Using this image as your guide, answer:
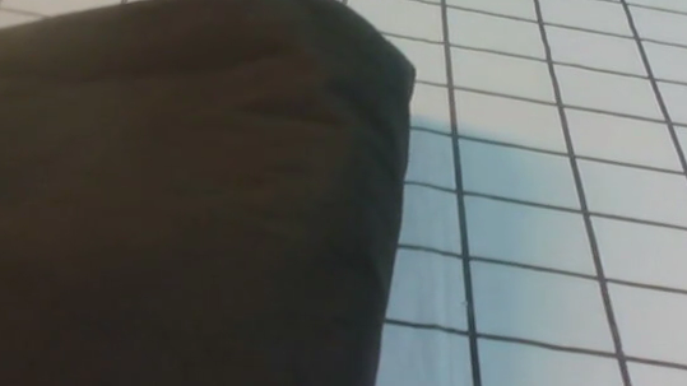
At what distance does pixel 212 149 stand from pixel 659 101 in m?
0.264

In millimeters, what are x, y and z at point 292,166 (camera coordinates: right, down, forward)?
(-15, -8, 332)

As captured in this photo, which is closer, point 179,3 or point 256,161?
point 256,161

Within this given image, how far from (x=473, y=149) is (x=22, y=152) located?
0.199 m

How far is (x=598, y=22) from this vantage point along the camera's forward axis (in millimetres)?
588

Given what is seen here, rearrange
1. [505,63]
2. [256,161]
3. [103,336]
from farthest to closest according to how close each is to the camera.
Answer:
1. [505,63]
2. [256,161]
3. [103,336]

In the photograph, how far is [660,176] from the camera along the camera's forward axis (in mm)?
467

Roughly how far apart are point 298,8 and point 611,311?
0.148 meters

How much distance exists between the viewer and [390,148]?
363mm

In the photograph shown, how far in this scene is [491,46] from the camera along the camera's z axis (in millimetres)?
546

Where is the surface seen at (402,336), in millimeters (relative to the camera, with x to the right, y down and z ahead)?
(19, 46, 362)

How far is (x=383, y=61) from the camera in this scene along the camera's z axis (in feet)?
1.305

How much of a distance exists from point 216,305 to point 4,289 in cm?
5.0

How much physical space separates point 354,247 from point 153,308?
0.062 meters

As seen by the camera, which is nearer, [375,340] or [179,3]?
[375,340]

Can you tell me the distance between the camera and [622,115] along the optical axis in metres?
0.507

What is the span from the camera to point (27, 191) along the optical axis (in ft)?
1.002

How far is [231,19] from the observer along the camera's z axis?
1.277 ft

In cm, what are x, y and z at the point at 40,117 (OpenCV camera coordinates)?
(-8.9, -2.2, 34.4)

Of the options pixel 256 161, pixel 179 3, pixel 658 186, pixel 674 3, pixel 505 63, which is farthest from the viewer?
pixel 674 3

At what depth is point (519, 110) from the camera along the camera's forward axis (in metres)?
0.498

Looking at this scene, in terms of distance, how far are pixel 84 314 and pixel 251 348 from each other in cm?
4.0

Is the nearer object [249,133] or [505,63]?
[249,133]
